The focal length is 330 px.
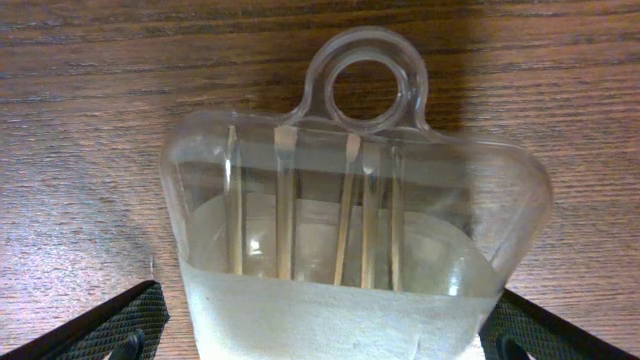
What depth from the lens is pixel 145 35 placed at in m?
0.073

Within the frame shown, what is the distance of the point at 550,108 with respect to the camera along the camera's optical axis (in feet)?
0.266

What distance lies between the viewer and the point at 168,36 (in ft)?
0.240

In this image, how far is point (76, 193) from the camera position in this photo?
0.090m

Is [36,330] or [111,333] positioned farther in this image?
[36,330]

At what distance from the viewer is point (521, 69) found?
77mm

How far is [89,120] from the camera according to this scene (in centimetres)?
8.1

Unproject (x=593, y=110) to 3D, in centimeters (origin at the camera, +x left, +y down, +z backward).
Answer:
(-7.0, -1.7, -8.1)

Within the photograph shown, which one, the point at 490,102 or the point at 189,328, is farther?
the point at 189,328

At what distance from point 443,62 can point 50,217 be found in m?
0.115

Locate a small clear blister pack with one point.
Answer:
[349, 240]

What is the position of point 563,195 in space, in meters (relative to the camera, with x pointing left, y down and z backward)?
(-0.071, 0.005, -0.092)

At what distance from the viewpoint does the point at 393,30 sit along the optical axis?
7.3cm

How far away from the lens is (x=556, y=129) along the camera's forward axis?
83 millimetres

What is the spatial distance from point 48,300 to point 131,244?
40 millimetres

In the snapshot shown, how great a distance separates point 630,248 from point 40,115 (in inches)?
6.80
